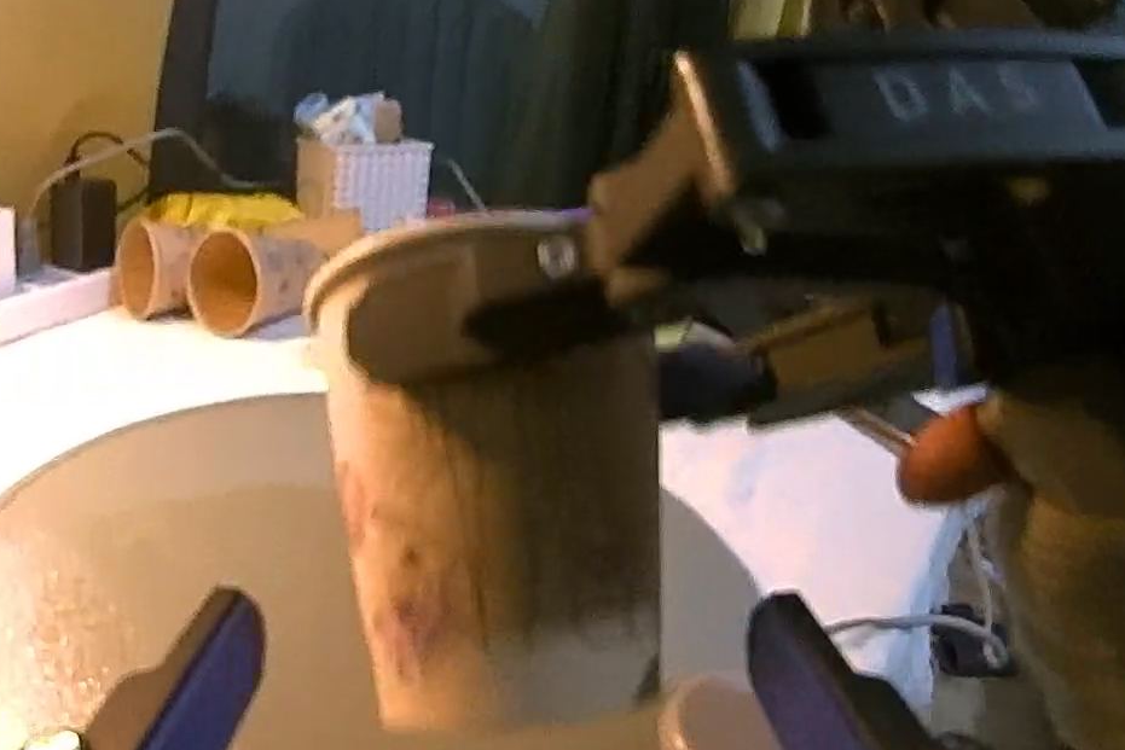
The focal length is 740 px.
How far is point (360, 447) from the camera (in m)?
0.11
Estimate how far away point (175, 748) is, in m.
0.08
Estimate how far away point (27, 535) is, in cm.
23.9
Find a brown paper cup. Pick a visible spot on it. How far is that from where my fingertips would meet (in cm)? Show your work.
Where the fingertips would meet: at (497, 603), depth ≈ 13.1 cm
Brown paper cup: at (500, 498), depth ≈ 10.8 cm
Ahead = object depth - fingertip depth = 10.8 - 13.1 = -2.3 cm
Right of the fingertips ≈ 0.1 cm
Down from the fingertips ≈ -2.2 cm
Straight-line distance = √(ahead² + right² + down²) = √((-2.3)² + 0.1² + (-2.2)²) = 3.2 cm
